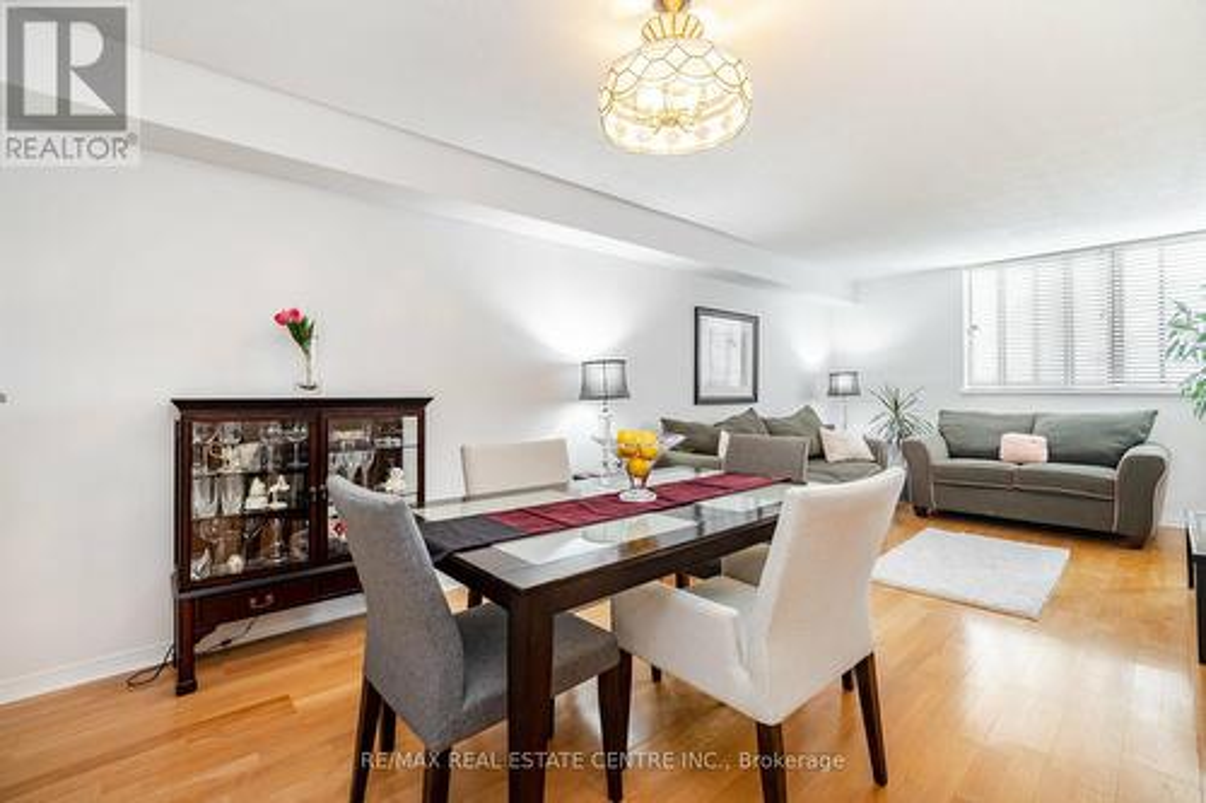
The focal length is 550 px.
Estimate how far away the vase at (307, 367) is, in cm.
259.2
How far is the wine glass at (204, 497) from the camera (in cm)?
228.1
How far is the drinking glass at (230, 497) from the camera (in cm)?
235.7
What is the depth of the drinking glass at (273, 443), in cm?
242.2
